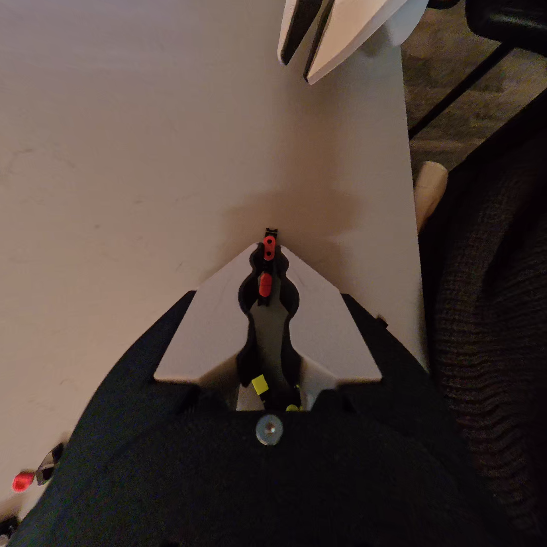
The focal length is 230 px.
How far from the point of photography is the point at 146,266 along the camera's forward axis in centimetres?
14.9

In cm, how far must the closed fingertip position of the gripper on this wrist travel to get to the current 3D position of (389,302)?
9.7

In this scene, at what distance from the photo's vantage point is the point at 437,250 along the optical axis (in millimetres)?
183

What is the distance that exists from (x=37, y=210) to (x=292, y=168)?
16.6cm

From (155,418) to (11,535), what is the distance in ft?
0.573

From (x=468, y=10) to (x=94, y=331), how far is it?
0.338 metres

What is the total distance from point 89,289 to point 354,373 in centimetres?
16.0

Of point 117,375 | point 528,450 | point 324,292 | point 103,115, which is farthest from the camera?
point 103,115

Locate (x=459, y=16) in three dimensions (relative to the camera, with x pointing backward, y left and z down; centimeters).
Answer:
(-108.3, -87.8, -121.1)

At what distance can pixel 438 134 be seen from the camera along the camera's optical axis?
1032 mm

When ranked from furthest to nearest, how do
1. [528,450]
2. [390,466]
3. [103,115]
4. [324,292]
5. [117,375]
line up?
[103,115] → [528,450] → [324,292] → [117,375] → [390,466]

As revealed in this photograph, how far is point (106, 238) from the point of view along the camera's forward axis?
0.147 metres

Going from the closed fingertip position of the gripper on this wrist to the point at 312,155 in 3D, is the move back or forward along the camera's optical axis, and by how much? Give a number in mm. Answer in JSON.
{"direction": "forward", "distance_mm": 19}

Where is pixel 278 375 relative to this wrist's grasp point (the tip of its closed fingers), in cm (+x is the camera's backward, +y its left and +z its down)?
(-0.5, -0.4, 8.4)

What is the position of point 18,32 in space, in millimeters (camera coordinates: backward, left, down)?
(-146, 162, -153)

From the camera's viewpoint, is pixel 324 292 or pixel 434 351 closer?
pixel 324 292

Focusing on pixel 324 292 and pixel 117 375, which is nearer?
pixel 117 375

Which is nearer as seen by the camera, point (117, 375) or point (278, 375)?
point (117, 375)

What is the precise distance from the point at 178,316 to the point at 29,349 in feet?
0.411

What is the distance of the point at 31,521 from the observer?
41 millimetres

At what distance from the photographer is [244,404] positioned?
0.153m

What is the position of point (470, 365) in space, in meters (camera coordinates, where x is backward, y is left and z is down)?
(-0.147, -0.126, 0.059)

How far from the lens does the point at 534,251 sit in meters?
0.138

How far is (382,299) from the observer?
0.566 feet

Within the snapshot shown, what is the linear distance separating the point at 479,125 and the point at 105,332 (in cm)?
158.5

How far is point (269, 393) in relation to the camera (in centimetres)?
15.2

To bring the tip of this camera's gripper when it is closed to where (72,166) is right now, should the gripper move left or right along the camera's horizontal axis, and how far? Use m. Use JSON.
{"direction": "left", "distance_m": 0.128}
